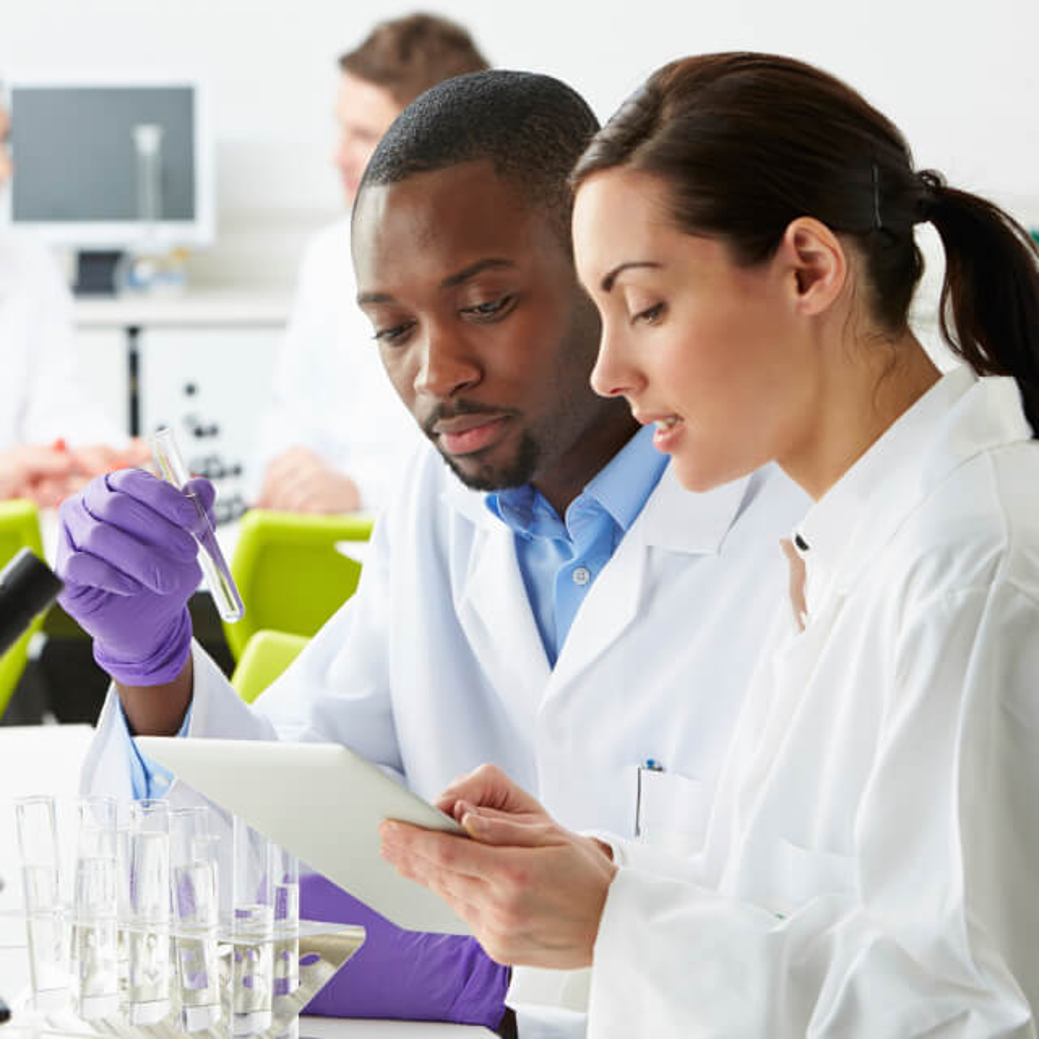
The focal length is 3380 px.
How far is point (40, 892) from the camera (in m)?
1.683
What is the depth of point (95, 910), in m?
1.664
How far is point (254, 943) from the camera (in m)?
1.660
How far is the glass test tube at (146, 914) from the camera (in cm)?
165.8
